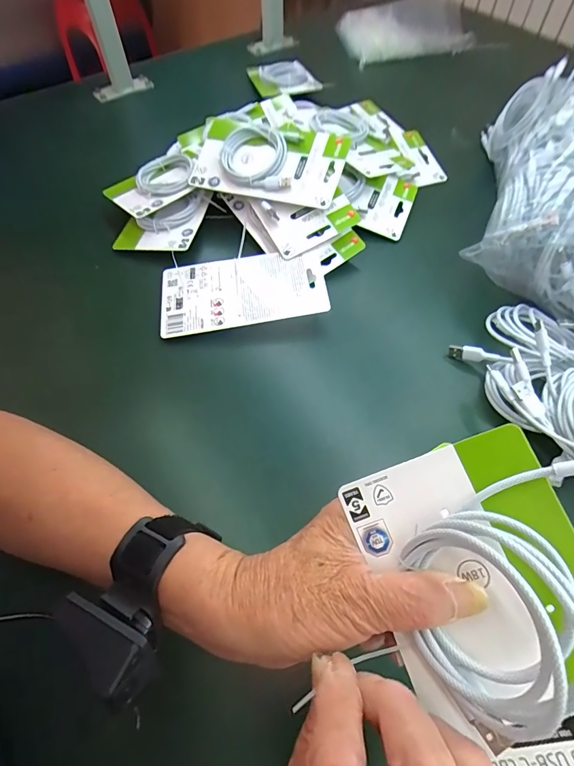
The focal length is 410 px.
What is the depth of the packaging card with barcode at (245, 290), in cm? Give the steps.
Opposite edges: (161, 305), (323, 277)
Real size: about 18.3 cm
Size in pixels = sqrt((323 - 161)^2 + (305 - 277)^2) = 164 px
Distance from the camera = focal length * real size / size in pixels = 410 * 18.3 / 164 = 45.8 cm
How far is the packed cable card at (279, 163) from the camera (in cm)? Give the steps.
Opposite edges: (201, 149), (340, 175)
Real size: about 16.9 cm
Size in pixels = sqrt((340 - 201)^2 + (175 - 149)^2) = 141 px
Distance from the camera = focal length * real size / size in pixels = 410 * 16.9 / 141 = 49.1 cm
